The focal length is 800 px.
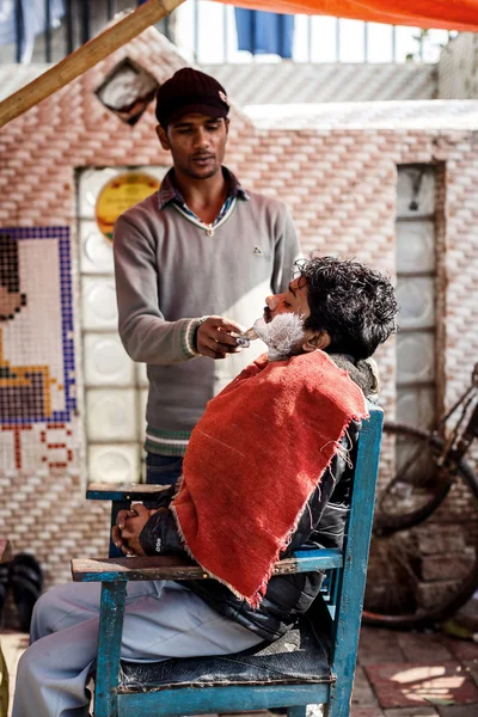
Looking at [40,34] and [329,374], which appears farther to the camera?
[40,34]

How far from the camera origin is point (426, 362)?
4078mm

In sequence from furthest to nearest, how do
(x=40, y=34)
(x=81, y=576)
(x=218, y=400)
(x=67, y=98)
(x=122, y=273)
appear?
(x=40, y=34) → (x=67, y=98) → (x=122, y=273) → (x=218, y=400) → (x=81, y=576)

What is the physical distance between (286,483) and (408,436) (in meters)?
2.24

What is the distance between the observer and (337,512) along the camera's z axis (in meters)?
1.93

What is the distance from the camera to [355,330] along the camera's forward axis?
6.40 feet

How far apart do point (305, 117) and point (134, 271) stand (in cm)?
173

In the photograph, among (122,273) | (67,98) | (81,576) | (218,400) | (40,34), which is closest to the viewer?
(81,576)

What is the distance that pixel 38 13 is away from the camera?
5586mm

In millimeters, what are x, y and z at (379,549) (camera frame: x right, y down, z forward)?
(696, 945, 3953)

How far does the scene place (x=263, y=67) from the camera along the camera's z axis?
6.62 meters

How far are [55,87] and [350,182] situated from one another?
2.12m

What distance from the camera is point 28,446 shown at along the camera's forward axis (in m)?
3.89

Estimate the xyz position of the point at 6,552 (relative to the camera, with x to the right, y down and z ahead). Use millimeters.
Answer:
(-637, 532, 2184)

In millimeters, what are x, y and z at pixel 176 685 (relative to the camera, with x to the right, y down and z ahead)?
(-145, 753, 1837)

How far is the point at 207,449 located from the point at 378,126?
2545mm

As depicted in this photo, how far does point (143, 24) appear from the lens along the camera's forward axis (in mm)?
2045

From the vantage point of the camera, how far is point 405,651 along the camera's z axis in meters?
3.57

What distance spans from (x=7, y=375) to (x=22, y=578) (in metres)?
0.97

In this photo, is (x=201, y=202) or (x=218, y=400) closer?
(x=218, y=400)

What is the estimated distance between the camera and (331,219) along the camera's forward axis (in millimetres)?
3916

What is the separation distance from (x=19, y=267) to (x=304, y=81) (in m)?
3.81
